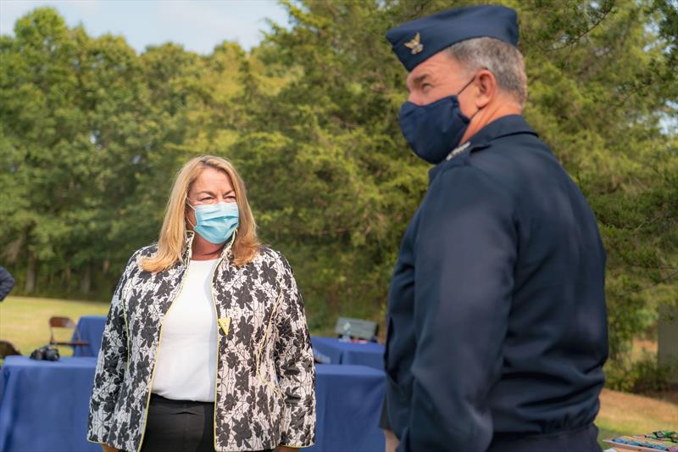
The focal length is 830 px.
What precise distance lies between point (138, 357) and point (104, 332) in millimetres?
331

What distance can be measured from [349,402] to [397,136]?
12.2 meters

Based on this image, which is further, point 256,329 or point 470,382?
point 256,329

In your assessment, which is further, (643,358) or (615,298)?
(643,358)

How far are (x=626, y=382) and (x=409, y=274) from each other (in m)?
15.3

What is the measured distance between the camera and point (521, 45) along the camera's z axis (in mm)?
7996

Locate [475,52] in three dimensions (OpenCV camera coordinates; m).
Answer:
(0.27, -0.35, 1.65)

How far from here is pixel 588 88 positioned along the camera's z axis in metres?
12.8

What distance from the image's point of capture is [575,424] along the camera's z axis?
1.62m

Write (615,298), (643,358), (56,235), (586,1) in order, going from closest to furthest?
(586,1) → (615,298) → (643,358) → (56,235)

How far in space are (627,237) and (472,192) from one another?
5.08m

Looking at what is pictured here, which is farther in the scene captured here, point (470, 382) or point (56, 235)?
point (56, 235)

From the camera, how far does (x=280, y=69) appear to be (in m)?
31.4

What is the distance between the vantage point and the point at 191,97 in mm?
34438

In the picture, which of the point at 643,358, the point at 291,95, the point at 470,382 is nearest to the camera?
the point at 470,382

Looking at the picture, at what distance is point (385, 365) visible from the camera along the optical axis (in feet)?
5.70

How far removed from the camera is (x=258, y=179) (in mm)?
21219

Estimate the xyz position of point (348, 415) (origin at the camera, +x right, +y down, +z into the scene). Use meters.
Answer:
(0.07, 1.41, 6.21)

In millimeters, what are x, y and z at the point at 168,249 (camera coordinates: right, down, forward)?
(-685, 95, 3328)

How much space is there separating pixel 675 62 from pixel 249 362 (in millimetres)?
4663

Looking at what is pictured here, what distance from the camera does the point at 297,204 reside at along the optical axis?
19.6m

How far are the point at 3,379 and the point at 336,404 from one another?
8.04ft

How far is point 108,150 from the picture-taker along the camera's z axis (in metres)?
44.1
